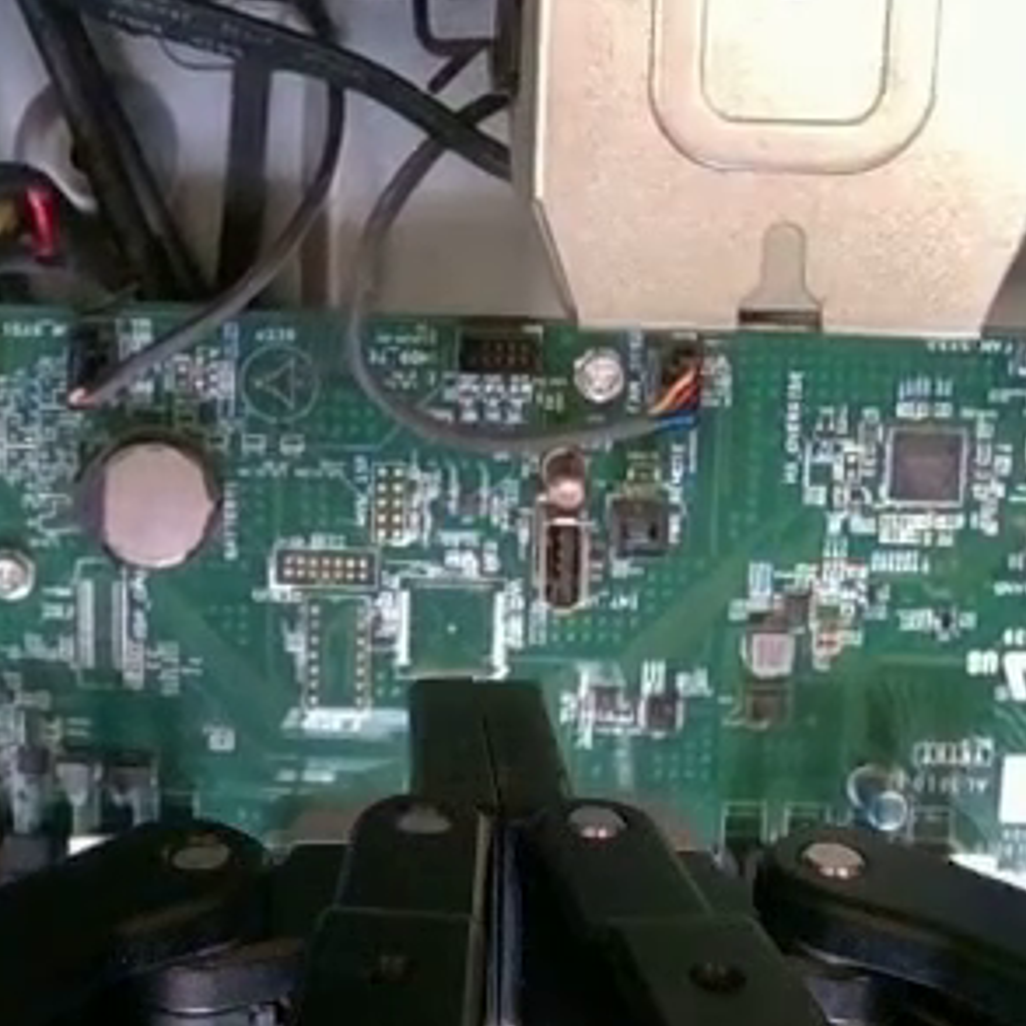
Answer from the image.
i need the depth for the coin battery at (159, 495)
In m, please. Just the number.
0.217
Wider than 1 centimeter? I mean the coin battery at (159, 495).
Yes.
